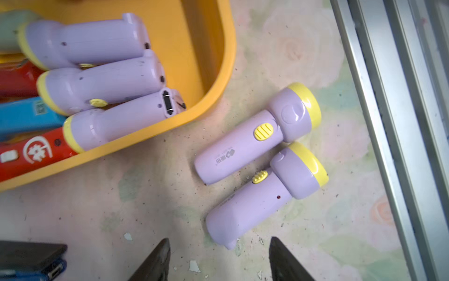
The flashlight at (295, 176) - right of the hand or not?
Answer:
yes
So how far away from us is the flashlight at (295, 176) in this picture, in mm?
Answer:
Seen from the camera, the flashlight at (295, 176) lies at a depth of 135 millimeters.
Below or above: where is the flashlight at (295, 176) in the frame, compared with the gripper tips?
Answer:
In the frame, the flashlight at (295, 176) is above the gripper tips.
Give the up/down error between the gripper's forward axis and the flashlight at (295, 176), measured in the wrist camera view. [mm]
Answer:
In the wrist camera image, the vertical offset of the flashlight at (295, 176) from the gripper's pointing line is 8 millimeters up.
